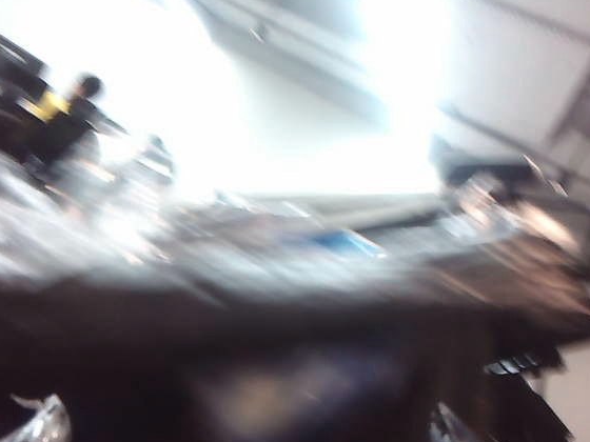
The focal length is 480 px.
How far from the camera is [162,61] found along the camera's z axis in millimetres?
5754

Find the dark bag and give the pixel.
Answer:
(261, 346)

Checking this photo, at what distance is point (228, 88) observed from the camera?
561.0 cm

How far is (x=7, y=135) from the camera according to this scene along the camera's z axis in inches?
112.65

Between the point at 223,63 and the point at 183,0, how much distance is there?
0.937 m

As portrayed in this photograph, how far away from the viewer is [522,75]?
3044 millimetres

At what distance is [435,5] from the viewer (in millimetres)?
2868

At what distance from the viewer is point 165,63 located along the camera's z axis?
576.0cm

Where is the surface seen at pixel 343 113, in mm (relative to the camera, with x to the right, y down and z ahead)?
(549, -1210, 5389)

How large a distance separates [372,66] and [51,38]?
3234 millimetres

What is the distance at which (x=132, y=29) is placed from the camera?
18.279 ft

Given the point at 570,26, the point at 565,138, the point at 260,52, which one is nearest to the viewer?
the point at 570,26

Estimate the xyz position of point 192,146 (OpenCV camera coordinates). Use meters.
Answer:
(-1.178, -0.851, 5.492)

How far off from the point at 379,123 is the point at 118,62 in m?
2.986

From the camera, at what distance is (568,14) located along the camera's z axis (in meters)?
2.348

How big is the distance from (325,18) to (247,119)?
1.463 meters

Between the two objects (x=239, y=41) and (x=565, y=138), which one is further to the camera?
(x=239, y=41)

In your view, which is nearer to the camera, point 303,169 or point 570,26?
point 570,26
